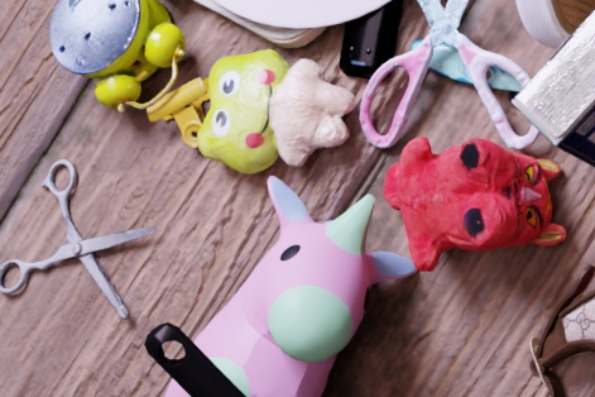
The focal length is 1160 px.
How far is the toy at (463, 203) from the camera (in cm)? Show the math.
Edges: (385, 201), (553, 202)
Physical size ≈ 11.2 cm
Apparent size = √((553 - 385)² + (202 - 201)²) = 168 px
Distance from the camera = focal length · physical size / apparent size = 1160 · 11.2 / 168 = 77.3 cm
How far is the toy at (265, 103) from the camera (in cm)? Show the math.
Edges: (195, 133), (348, 133)
Physical size ≈ 11.1 cm
Apparent size = 348 - 195 = 153 px
Distance from the camera = focal length · physical size / apparent size = 1160 · 11.1 / 153 = 84.2 cm
